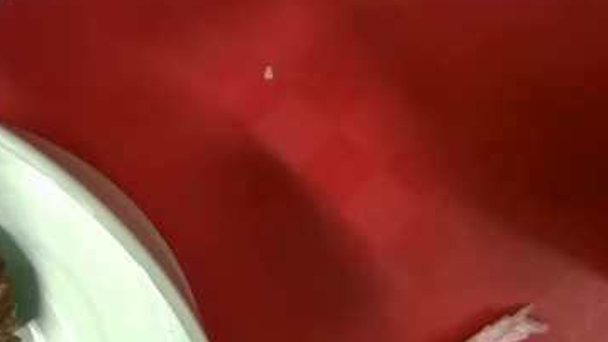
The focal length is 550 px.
[request] How far is the point at 12,226 from where the picture was taken (cm)? Roughly is fine.
[reply] The point at 12,226 sits about 10 cm away.
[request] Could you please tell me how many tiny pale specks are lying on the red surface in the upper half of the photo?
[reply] Just one
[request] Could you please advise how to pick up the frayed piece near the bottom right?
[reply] Please pinch it gently near its middle, as its ragged ends look as though they could come apart.
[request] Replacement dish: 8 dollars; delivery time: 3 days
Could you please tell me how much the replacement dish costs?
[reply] 8 dollars
[request] please estimate depth for the point at 281,126
Report lengths in cm. Roughly is fine.
[reply] Estimated at 11 cm.
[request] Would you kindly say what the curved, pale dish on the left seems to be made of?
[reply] It seems to be made of a smooth, hard material such as ceramic or plastic.
